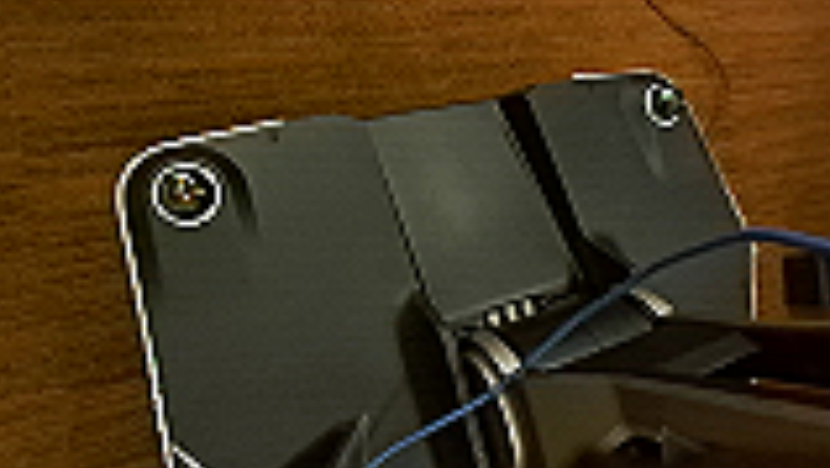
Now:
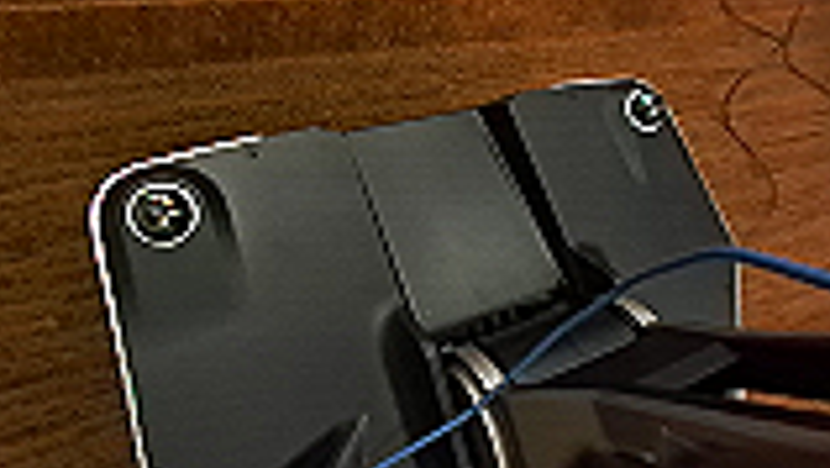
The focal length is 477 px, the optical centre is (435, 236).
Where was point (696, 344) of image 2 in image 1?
[713, 334]
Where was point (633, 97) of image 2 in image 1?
[651, 91]
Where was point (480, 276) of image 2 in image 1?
[495, 264]
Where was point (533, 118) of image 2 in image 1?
[552, 111]
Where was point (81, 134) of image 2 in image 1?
[101, 115]
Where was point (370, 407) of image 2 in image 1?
[382, 393]
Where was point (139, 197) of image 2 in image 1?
[165, 176]
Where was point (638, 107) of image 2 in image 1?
[658, 103]
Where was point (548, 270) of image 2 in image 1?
[564, 261]
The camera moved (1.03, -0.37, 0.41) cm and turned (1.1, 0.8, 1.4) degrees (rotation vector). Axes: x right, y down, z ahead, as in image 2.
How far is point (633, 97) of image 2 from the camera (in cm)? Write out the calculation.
Match in image 1: (651, 91)
Lens distortion: small
Without the rotation = (651, 91) rotated by (-1.1, -0.8, -1.4) degrees = (638, 97)
Shift in x = 638 - 633 = 5 px, too small to triangulate
Depth by eye ≈ 59.5 cm
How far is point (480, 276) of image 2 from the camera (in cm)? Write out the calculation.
Match in image 1: (495, 264)
Lens distortion: small
Without the rotation = (495, 264) rotated by (-1.1, -0.8, -1.4) degrees = (489, 272)
Shift in x = 489 - 480 = 9 px, too small to triangulate
Depth by eye ≈ 50.3 cm
